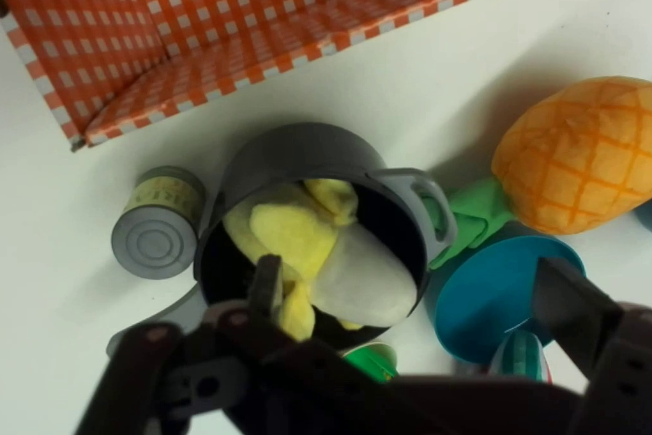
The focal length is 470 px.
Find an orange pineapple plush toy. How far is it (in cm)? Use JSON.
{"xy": [592, 152], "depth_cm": 23.8}
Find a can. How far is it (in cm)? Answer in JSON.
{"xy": [156, 228], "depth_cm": 23.6}
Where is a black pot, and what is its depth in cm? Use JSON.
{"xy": [306, 151], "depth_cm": 22.6}
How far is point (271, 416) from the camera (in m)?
0.099
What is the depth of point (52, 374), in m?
0.339
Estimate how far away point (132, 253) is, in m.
0.240
